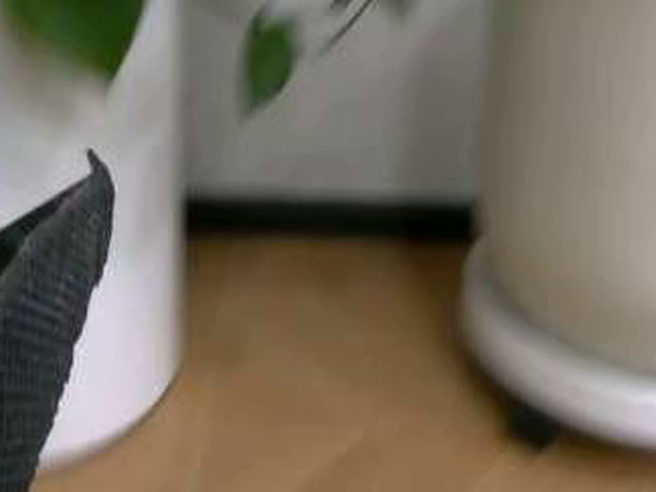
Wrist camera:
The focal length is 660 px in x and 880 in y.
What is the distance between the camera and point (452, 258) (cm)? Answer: 116 centimetres.
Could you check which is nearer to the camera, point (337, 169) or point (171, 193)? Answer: Point (171, 193).
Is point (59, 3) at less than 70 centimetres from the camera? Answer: Yep.
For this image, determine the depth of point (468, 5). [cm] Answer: 111 centimetres.
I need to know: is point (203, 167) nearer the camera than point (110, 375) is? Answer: Nope.
